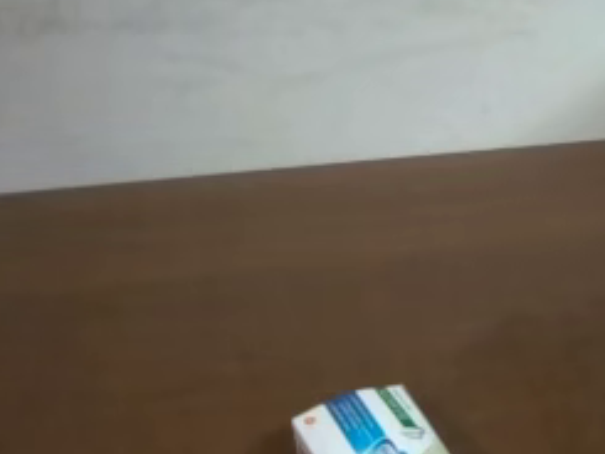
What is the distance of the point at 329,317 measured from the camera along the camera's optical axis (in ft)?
1.465

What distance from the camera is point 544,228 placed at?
0.505 metres

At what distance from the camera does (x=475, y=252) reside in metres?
0.487

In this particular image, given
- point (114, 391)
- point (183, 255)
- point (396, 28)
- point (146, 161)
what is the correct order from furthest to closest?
point (146, 161) → point (396, 28) → point (183, 255) → point (114, 391)

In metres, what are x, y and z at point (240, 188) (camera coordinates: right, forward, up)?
(-0.041, 0.607, 0.028)

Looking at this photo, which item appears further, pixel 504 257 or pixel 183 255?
pixel 183 255

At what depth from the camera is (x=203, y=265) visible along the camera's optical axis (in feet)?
1.683

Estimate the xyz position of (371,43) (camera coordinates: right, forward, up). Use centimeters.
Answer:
(5.2, 58.7, 13.3)

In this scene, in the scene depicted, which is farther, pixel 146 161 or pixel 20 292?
pixel 146 161

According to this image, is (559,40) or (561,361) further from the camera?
(559,40)

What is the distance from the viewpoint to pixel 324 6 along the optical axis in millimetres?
575

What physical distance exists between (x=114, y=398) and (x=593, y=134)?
0.416 meters

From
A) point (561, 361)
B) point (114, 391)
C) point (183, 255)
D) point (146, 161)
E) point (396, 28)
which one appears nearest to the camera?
point (561, 361)

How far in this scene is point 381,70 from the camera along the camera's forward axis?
23.49 inches

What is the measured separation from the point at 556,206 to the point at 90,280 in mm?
301

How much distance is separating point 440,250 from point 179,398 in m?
0.184

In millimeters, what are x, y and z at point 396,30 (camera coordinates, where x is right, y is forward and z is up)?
(69, 583, 142)

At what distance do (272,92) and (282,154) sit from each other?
0.159 feet

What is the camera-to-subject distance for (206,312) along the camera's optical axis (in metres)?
0.467

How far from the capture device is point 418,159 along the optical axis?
2.039 feet

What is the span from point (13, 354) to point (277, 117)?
0.253 metres

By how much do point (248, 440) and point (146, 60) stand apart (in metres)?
0.318

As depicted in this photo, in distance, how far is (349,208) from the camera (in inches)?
22.05
